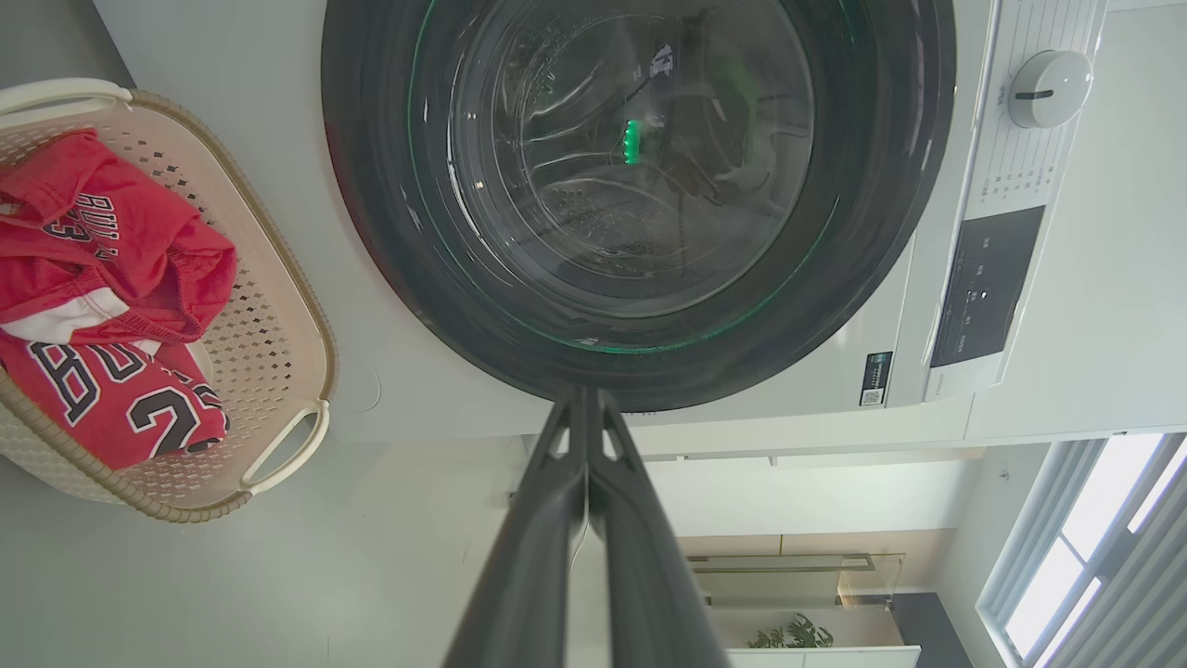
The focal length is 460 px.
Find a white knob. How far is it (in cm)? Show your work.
Location: (1048, 88)
Opposite edges: (1050, 50), (1050, 128)
Span in pixels = 128 - 50 = 78 px
True span ≈ 4.5 cm
Depth = focal length * true span / span in pixels = 460 * 4.5 / 78 = 26.5 cm
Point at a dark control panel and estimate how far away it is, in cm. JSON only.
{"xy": [988, 282], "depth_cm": 32.4}
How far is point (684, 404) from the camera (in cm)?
39.1
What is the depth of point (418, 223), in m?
0.368
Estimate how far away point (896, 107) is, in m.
0.252
